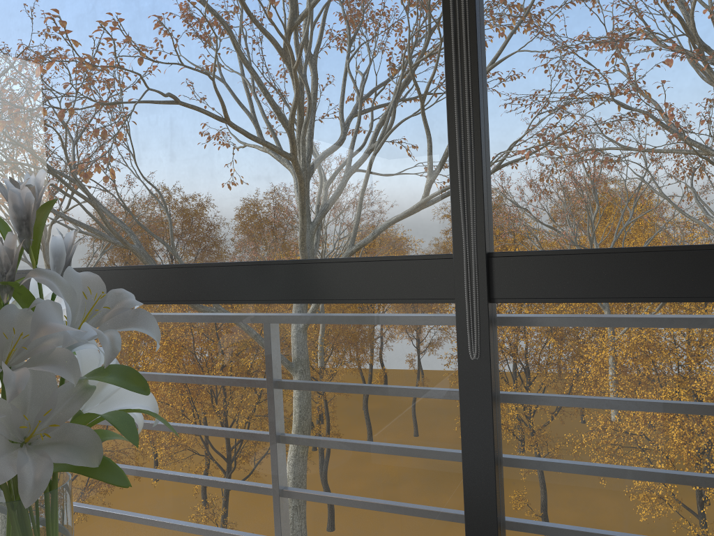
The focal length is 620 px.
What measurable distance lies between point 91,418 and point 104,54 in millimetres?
3155

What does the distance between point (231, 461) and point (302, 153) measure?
1085 inches

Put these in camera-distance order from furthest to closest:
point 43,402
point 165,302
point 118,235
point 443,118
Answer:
point 118,235 → point 443,118 → point 165,302 → point 43,402

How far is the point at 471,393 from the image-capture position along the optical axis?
1.15 meters

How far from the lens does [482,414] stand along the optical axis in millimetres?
1138

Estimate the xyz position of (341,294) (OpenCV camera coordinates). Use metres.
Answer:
(-0.03, 0.07, 1.27)

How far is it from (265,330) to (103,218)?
8641 mm

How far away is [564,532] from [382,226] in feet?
32.0

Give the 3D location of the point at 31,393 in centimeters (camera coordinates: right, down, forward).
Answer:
(-50, 20, 95)

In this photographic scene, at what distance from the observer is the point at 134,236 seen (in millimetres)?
12784

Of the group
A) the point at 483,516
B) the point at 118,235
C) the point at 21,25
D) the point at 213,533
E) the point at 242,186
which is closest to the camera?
the point at 483,516

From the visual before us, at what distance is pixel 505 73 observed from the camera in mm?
2984

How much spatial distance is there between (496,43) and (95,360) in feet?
8.28

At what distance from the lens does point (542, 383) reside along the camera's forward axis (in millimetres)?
49233

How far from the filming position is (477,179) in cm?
112

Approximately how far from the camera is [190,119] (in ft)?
11.5

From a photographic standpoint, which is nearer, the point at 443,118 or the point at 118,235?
the point at 443,118

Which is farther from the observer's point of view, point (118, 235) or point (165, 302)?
point (118, 235)

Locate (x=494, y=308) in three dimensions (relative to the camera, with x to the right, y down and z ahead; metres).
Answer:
(0.98, 0.33, 4.41)

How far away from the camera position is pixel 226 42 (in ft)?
11.3

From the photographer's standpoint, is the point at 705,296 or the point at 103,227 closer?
the point at 705,296

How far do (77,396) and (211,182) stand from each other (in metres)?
2.62

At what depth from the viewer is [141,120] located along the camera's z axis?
3.62 meters
